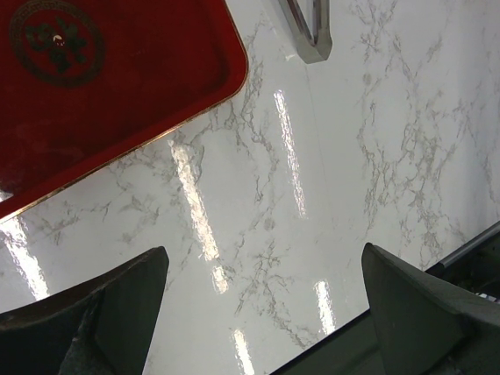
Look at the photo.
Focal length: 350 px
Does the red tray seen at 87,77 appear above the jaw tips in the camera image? Yes.
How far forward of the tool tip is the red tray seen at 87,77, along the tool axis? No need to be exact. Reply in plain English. 15 centimetres in the pointing direction.
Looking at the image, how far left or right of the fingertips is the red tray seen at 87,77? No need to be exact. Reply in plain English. Something like 12 centimetres to the left.
